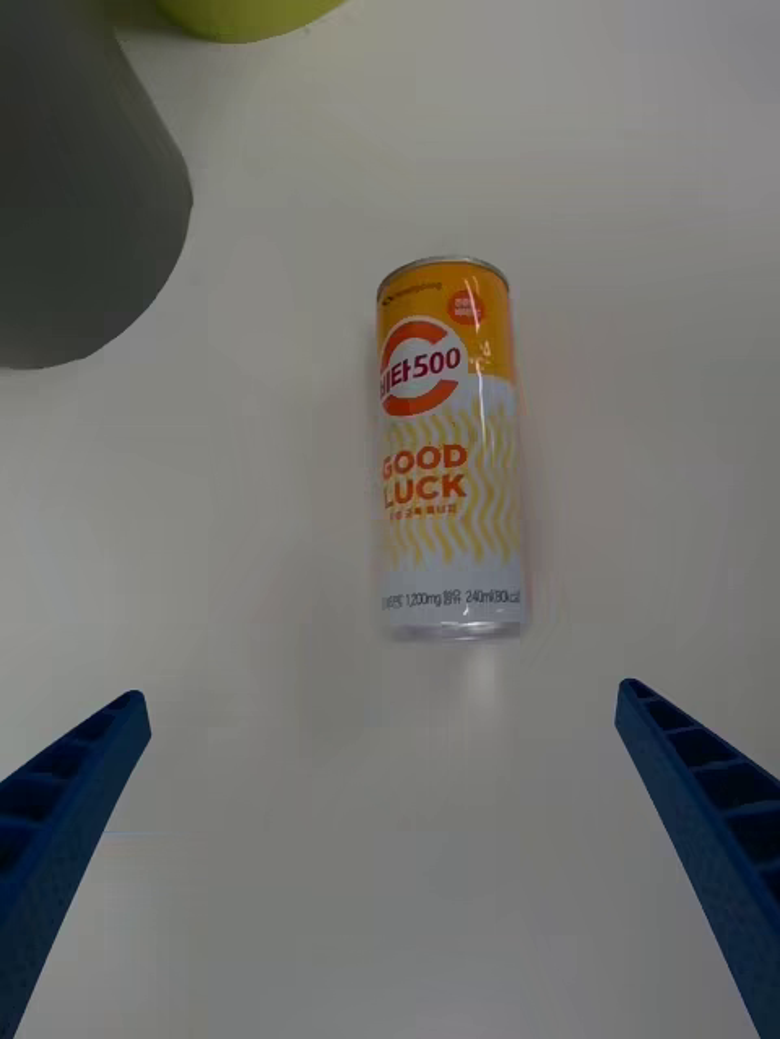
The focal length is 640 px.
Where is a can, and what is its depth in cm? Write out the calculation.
Pixel: (447, 383)
Edges: (380, 448), (517, 446)
Apparent size = sqrt((517 - 380)**2 + (448 - 446)**2) = 137 px
Actual size ~ 4.7 cm
Depth = focal length * actual size / apparent size = 640 * 4.7 / 137 = 22.0 cm
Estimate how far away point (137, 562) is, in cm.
28.7
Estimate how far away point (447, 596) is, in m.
0.20
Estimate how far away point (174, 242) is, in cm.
31.0
